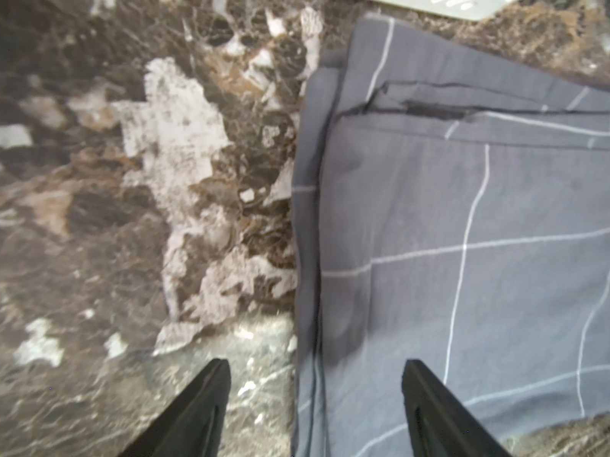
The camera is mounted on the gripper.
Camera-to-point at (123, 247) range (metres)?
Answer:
0.096 m.
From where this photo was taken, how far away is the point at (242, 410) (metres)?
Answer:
0.124 m.
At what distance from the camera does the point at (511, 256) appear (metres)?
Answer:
0.114 m.
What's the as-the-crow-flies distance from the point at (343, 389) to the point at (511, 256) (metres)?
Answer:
0.099 m.
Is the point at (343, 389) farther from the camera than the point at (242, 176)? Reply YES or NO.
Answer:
YES.
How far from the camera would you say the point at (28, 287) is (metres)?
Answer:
0.093 m.
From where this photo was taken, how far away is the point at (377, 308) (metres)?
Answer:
0.120 m.
